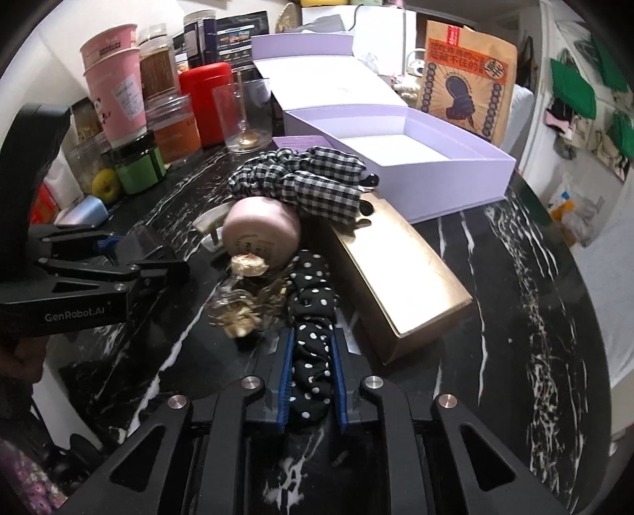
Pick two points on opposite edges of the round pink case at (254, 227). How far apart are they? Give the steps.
True size ≈ 4.5 cm
Edges: (226, 218), (299, 243)
Size in the image = √((299 − 226)² + (243 − 218)²) = 77 px
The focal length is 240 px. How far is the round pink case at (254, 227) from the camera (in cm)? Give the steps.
Depth = focal length × true size ÷ size in the image = 240 × 4.5 ÷ 77 = 14.0 cm
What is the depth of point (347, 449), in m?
0.091
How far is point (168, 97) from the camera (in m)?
0.250
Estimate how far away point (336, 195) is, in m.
0.124
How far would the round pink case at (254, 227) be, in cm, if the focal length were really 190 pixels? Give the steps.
Depth = focal length × true size ÷ size in the image = 190 × 4.5 ÷ 77 = 11.1 cm
